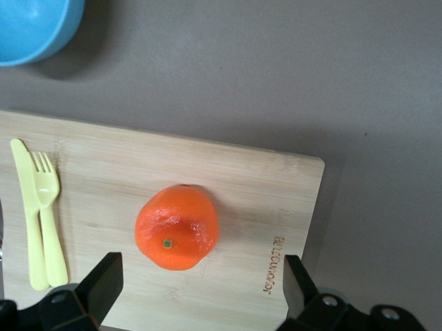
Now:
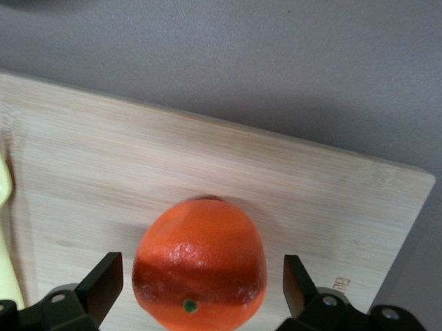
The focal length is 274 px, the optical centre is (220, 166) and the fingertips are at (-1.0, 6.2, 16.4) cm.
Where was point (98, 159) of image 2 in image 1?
[112, 166]
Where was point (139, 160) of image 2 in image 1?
[137, 165]
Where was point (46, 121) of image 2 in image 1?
[79, 145]
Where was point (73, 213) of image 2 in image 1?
[97, 203]
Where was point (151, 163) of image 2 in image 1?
[145, 166]
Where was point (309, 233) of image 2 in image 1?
[250, 206]
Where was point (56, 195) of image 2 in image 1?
[87, 192]
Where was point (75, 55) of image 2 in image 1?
[96, 104]
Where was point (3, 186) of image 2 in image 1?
[54, 188]
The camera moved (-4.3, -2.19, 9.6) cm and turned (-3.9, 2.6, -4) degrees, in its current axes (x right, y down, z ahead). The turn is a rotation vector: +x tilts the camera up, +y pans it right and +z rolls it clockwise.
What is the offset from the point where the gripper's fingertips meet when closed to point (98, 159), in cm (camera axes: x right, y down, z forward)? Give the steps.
Match in image 1: (112, 166)
Lens distortion: small
Corrected for the turn = (112, 166) rotated by (3.9, -2.6, 4) degrees = (98, 139)
Shift in y = 139 - 159 = -20 px
Pixels from centre = 139 - 166 = -27 px
Depth = (focal length · move down - pixels from centre · move ahead) / shift = (274 · (-2.19) - (-27) · 9.6) / (-20) = (-600.06 - (-259.2)) / (-20) = -340.86 / (-20) = 17.0 cm
Right of the camera = (x - centre x) · depth / focal length = (98 - 220) · 17.0 / 274 = -7.6 cm
Down from the camera = (y - centre y) · depth / focal length = (159 - 166) · 17.0 / 274 = -0.4 cm
Offset = (right, down, depth) - fingertips = (-7.6, -0.4, 17.0) - (-1.0, 6.2, 16.4) = (-6.6, -6.6, 0.6) cm
Between the fingers? no
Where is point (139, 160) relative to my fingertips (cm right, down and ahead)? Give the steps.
Match in image 1: (137, 165)
Lens distortion: small
Corrected for the turn = (137, 165) rotated by (3.9, -2.6, 4) degrees = (124, 140)
Shift in y = 140 - 160 = -20 px
Pixels from centre = 140 - 166 = -26 px
Depth = (focal length · move down - pixels from centre · move ahead) / shift = (274 · (-2.19) - (-26) · 9.6) / (-20) = (-600.06 - (-249.6)) / (-20) = -350.46 / (-20) = 17.5 cm
Right of the camera = (x - centre x) · depth / focal length = (139 - 220) · 17.5 / 274 = -5.2 cm
Down from the camera = (y - centre y) · depth / focal length = (160 - 166) · 17.5 / 274 = -0.4 cm
Offset = (right, down, depth) - fingertips = (-5.2, -0.4, 17.5) - (-1.0, 6.2, 16.4) = (-4.2, -6.6, 1.1) cm
Between the fingers? no
